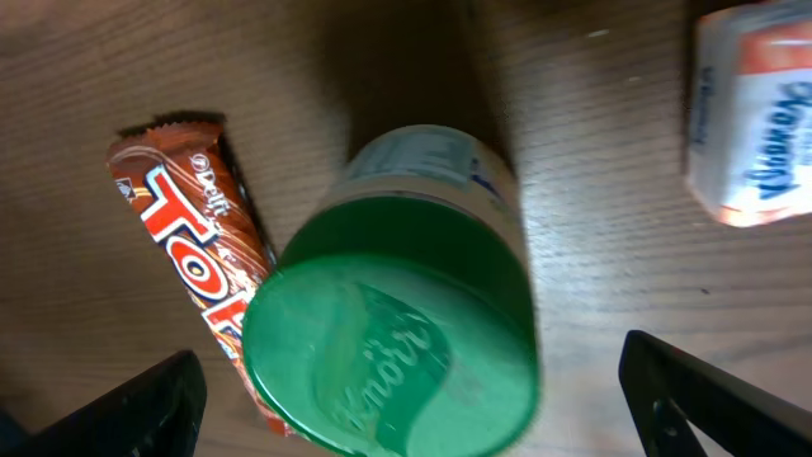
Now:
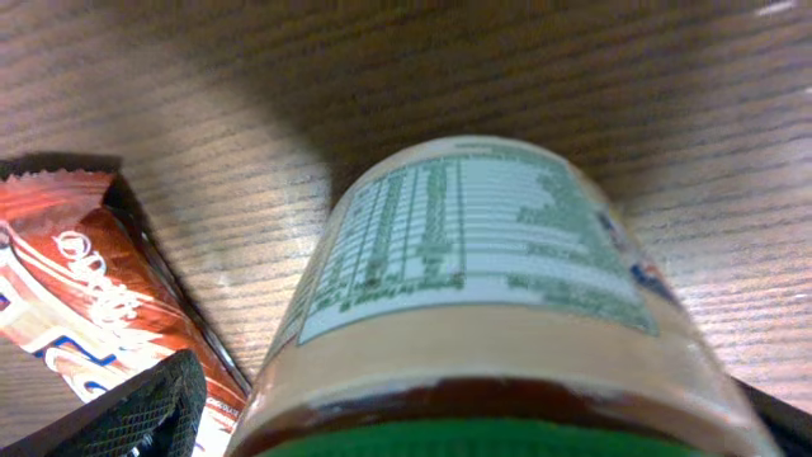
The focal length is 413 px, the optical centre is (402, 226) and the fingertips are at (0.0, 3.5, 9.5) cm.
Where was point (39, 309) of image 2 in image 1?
[174, 203]
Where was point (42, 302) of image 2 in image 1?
[177, 199]
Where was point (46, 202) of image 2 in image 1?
[185, 138]
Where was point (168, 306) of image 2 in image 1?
[244, 214]
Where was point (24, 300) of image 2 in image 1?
[166, 197]
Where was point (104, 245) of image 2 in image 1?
[216, 166]
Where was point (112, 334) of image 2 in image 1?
[212, 224]
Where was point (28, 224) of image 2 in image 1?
[173, 152]
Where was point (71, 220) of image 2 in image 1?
[200, 148]
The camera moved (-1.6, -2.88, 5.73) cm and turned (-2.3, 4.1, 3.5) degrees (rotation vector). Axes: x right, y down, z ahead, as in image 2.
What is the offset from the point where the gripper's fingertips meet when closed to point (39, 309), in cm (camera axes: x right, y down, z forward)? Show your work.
Match in image 1: (174, 203)
Lens distortion: small
Corrected for the turn = (174, 203) rotated by (2.3, -4.1, -3.5) degrees = (132, 201)
Shift in y = 201 - 309 = -108 px
Pixels from centre = 201 - 226 = -25 px
Depth = (focal length × move down - pixels from centre × move ahead) / shift = (413 × (-2.88) - (-25) × 5.73) / (-108) = (-1189.44 - (-143.25)) / (-108) = -1046.19 / (-108) = 9.7 cm
Right of the camera = (x - centre x) × depth / focal length = (39 - 402) × 9.7 / 413 = -8.5 cm
Down from the camera = (y - centre y) × depth / focal length = (309 - 226) × 9.7 / 413 = 1.9 cm
Offset = (right, down, depth) - fingertips = (-8.5, 1.9, 9.7) - (0.0, 3.5, 9.5) = (-8.5, -1.6, 0.2) cm
Would the fingertips close on that exact spot? no
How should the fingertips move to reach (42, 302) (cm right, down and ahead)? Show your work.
Match in image 1: (177, 199)
Lens distortion: small
Corrected for the turn = (177, 199) rotated by (2.3, -4.1, -3.5) degrees = (135, 196)
Shift in y = 196 - 302 = -106 px
Pixels from centre = 196 - 226 = -30 px
Depth = (focal length × move down - pixels from centre × move ahead) / shift = (413 × (-2.88) - (-30) × 5.73) / (-106) = (-1189.44 - (-171.9)) / (-106) = -1017.54 / (-106) = 9.6 cm
Right of the camera = (x - centre x) × depth / focal length = (42 - 402) × 9.6 / 413 = -8.4 cm
Down from the camera = (y - centre y) × depth / focal length = (302 - 226) × 9.6 / 413 = 1.8 cm
Offset = (right, down, depth) - fingertips = (-8.4, 1.8, 9.6) - (0.0, 3.5, 9.5) = (-8.4, -1.7, 0.1) cm
Would the fingertips close on that exact spot? no
